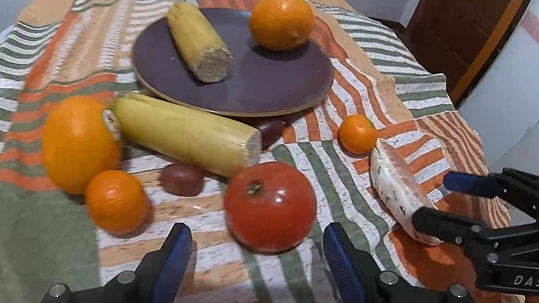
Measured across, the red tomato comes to 46 millimeters.
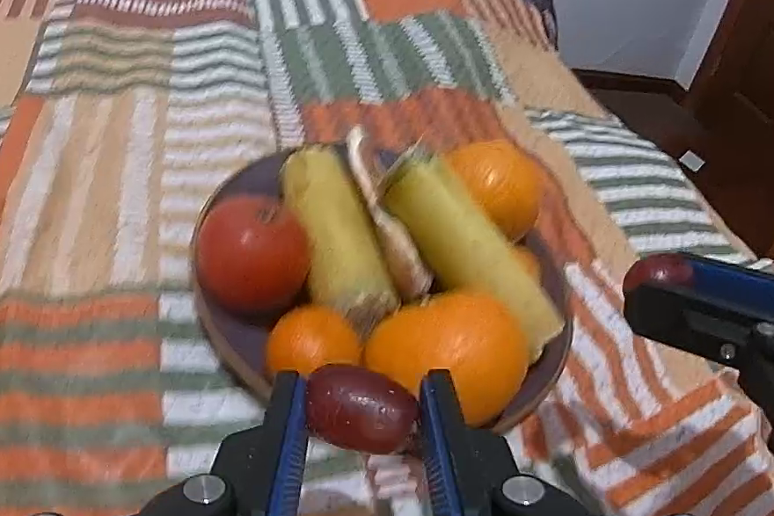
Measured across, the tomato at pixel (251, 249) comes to 49 millimeters.
